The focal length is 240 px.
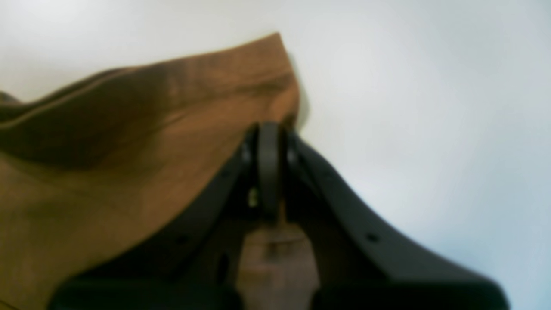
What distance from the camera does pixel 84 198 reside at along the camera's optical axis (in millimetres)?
129

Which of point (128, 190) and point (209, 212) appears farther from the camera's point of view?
point (128, 190)

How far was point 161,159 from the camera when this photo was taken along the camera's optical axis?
133 millimetres

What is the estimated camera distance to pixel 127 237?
0.127 m

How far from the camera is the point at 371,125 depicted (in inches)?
5.42

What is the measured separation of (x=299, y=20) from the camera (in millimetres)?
136

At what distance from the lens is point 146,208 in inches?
5.11

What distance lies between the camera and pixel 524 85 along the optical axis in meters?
0.136

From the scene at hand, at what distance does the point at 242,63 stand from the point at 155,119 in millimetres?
58

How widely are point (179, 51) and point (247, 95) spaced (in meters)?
0.047

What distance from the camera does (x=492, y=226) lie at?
14.5 cm

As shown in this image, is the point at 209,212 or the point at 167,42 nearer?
the point at 209,212

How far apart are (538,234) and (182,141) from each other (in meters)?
0.228

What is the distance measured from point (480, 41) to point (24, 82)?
0.265 metres

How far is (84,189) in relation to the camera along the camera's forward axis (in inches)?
5.11

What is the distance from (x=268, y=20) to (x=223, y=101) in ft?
0.177

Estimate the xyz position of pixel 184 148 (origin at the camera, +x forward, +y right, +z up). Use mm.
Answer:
(133, -52, 4)

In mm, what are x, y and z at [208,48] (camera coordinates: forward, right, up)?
(135, -39, 61)

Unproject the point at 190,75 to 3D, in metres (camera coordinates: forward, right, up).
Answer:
(0.131, -0.047, 0.044)

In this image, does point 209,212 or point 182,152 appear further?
point 182,152

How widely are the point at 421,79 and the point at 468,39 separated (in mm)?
36
